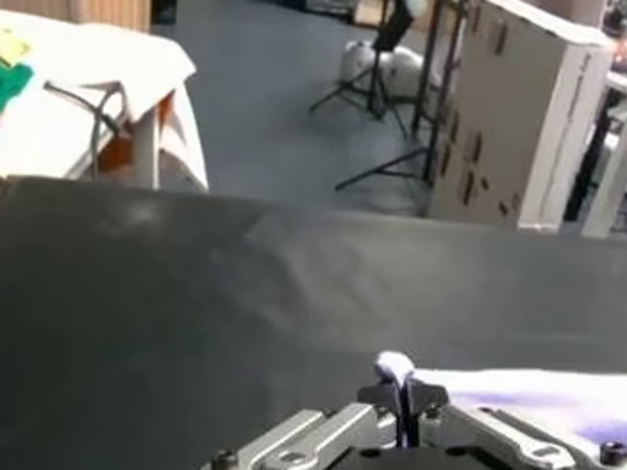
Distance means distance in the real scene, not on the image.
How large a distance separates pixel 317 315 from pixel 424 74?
302.1 centimetres

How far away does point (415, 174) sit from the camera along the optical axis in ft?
8.877

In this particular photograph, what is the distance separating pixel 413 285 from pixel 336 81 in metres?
3.613

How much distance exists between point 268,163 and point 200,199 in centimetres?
211.0

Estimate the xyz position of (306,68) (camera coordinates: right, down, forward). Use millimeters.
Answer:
(-38, -1132, 4084)

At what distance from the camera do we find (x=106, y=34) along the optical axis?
100.3 cm

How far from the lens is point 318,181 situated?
2.544 meters

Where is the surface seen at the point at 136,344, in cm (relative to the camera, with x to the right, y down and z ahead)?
(-10.8, 6.8, 37.6)

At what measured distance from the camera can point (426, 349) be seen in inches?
15.61

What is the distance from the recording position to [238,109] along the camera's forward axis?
3187 millimetres

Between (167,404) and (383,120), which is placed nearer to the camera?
(167,404)

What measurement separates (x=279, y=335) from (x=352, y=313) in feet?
0.192

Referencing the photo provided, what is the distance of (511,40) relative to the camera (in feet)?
4.655

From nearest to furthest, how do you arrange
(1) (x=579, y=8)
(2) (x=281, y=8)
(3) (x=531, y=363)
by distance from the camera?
(3) (x=531, y=363), (1) (x=579, y=8), (2) (x=281, y=8)

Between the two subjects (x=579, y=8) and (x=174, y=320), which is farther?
(x=579, y=8)

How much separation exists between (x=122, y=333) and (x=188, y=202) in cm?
17.8

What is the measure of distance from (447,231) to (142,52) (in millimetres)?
632

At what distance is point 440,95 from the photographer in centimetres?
219.3

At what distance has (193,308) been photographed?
41.0 centimetres

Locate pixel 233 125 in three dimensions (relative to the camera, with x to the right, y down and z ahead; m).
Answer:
(-0.389, -0.537, 2.992)

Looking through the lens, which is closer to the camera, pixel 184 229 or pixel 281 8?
pixel 184 229

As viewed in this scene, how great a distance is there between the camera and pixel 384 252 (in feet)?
1.636

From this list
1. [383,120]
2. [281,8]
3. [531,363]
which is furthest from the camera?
[281,8]
